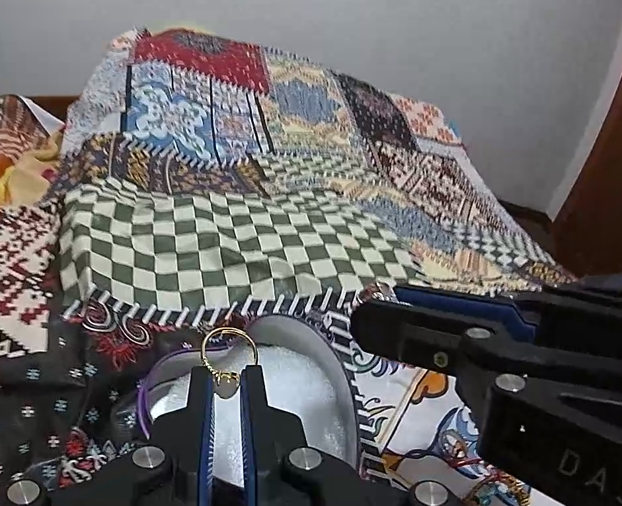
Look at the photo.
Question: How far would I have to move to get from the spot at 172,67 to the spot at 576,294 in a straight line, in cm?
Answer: 60.7

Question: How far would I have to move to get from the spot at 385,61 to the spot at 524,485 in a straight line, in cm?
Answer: 155.4

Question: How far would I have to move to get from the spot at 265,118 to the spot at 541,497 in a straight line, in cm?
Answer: 59.3

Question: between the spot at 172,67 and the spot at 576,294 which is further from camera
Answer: spot at 172,67

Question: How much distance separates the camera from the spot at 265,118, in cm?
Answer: 61.0

